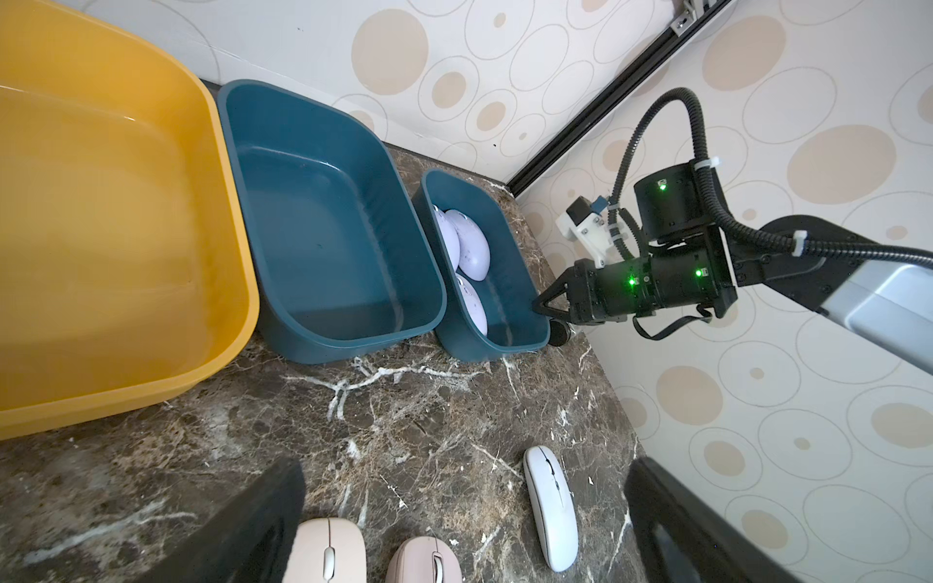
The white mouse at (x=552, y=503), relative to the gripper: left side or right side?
right
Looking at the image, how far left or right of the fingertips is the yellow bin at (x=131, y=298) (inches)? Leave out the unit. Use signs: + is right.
-8.4
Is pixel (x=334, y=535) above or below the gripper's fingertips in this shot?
below
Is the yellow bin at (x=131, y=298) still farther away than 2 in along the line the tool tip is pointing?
yes
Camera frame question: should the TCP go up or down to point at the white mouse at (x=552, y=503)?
down
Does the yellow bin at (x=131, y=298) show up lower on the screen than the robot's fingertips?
no
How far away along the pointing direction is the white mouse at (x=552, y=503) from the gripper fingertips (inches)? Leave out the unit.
6.0
